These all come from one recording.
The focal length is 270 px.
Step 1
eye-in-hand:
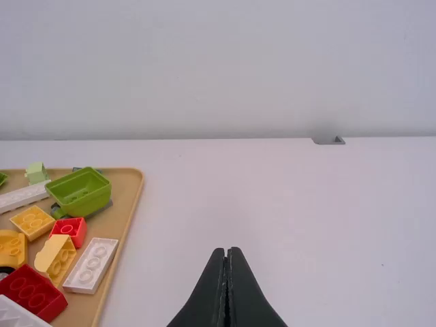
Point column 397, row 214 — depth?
I'd estimate 37.6 cm.
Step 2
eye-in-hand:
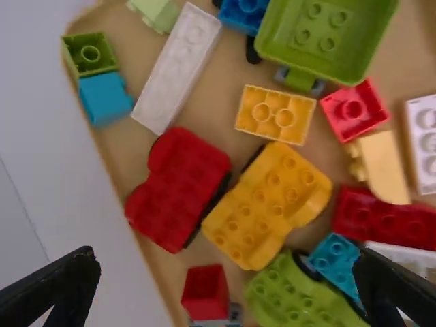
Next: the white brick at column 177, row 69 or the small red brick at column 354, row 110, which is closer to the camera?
The small red brick is closest.
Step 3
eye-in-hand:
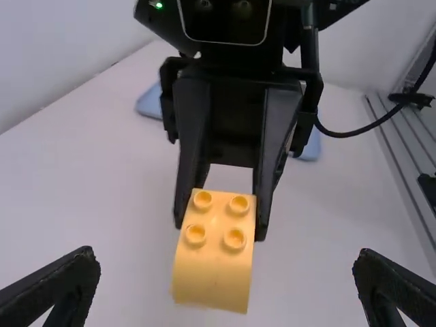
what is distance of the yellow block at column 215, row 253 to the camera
It's 10.4 cm away.
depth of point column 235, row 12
The depth is 12.7 cm.
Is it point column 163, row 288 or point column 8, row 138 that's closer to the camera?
Point column 163, row 288, it seems.
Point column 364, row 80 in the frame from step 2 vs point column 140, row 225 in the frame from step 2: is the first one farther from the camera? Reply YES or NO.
NO
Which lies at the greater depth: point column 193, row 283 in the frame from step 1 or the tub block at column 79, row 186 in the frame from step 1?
The tub block at column 79, row 186 in the frame from step 1 is further.
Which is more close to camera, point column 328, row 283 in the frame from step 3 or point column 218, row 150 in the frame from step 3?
I'd say point column 218, row 150 in the frame from step 3.
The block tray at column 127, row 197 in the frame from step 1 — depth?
It's 39.8 cm away.
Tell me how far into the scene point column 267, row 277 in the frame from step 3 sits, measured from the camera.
Roughly 31.3 cm from the viewpoint.
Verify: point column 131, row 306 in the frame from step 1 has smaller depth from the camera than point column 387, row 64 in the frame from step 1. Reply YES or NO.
YES
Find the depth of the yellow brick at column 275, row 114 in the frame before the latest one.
I'd say 18.2 cm.
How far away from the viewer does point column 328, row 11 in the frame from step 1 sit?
Roughly 47.1 cm from the viewpoint.
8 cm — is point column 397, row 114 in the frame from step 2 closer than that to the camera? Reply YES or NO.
NO
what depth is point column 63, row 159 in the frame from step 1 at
The camera is 49.1 cm from point column 63, row 159 in the frame from step 1.
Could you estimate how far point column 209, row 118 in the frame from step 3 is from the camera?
Estimated at 15.7 cm.
